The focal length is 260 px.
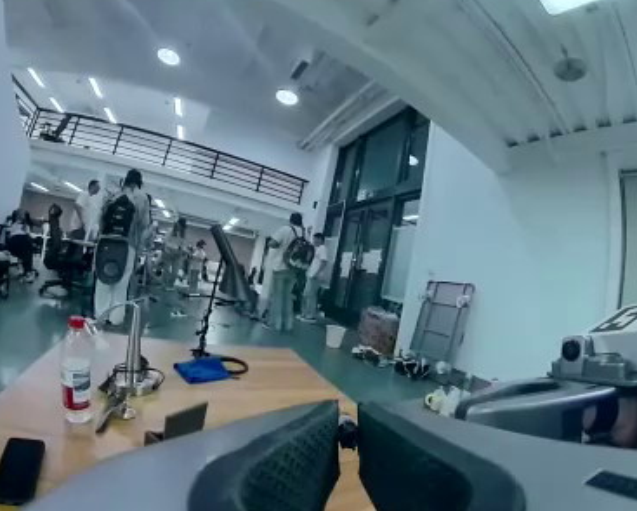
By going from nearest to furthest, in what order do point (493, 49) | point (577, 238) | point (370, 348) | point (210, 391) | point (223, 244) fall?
point (210, 391), point (223, 244), point (493, 49), point (577, 238), point (370, 348)

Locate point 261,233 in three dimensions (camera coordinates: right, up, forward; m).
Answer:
(-1.384, 0.531, 6.305)

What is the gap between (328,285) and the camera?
213.64 inches

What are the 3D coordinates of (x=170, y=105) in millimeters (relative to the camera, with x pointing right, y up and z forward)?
(-3259, 3307, 5053)

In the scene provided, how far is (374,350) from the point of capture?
121.88 inches

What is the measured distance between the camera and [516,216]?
2.244 metres

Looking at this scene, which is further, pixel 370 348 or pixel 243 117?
pixel 243 117

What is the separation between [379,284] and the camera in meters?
4.264

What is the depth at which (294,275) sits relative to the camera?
12.009 ft

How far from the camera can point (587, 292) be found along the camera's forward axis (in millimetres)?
1519

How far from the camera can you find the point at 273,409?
69.0 cm

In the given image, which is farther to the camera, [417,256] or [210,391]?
[417,256]

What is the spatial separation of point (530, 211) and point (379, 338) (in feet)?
8.020

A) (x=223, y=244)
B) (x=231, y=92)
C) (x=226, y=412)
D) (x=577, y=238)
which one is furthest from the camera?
(x=231, y=92)

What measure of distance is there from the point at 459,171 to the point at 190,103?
5706mm

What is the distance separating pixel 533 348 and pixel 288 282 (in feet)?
9.858

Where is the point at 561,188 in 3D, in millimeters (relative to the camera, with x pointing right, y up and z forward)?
(2276, 690, 1865)

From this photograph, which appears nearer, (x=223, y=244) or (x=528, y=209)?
(x=223, y=244)

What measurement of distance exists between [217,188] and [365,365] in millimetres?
4951

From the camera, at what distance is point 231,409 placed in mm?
643

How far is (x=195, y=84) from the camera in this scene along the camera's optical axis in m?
4.939

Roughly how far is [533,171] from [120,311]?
4.432 metres

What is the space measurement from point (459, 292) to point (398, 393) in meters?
1.305
